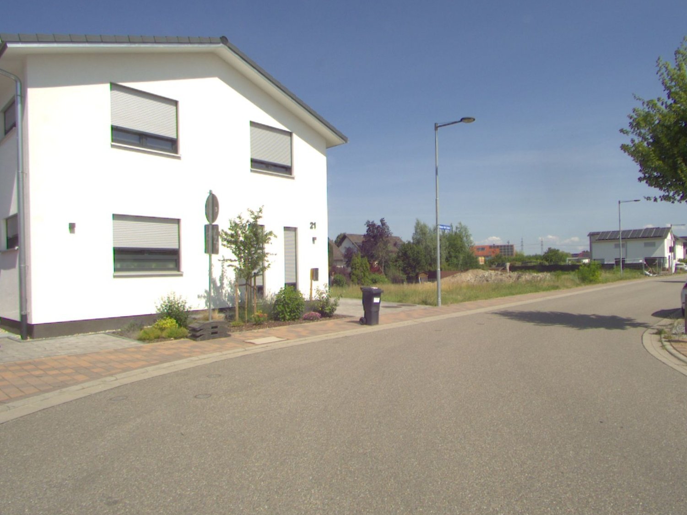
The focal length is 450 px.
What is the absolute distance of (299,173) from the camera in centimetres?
1517

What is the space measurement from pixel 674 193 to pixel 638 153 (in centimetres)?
123

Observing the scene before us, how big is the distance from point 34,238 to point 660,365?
12169mm

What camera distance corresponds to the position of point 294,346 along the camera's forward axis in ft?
28.5

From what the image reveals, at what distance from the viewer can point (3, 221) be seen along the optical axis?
460 inches

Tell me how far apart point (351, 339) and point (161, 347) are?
3745mm

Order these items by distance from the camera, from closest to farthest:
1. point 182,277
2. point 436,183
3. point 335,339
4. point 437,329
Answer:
point 335,339
point 437,329
point 182,277
point 436,183

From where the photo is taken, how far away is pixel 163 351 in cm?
813

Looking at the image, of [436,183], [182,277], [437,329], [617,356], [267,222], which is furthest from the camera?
[436,183]

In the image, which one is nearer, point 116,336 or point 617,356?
point 617,356

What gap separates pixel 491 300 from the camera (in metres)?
19.2

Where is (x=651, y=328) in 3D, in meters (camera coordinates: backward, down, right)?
(-11.17, 1.74, 7.86)

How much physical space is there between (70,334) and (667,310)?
17.8m

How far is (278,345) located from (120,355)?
9.02ft

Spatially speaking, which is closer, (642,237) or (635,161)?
(635,161)

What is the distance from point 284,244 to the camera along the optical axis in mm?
14661

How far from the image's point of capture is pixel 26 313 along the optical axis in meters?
9.79

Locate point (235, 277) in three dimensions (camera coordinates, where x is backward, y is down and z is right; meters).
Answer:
(-11.53, 0.50, -2.73)

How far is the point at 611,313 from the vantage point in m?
14.1

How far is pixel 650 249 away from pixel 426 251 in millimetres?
38542

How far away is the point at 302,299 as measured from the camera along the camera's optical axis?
12.5 metres

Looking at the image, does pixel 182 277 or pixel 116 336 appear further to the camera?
pixel 182 277

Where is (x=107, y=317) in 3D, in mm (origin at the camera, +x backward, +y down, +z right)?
(-10749, 1363, -5540)
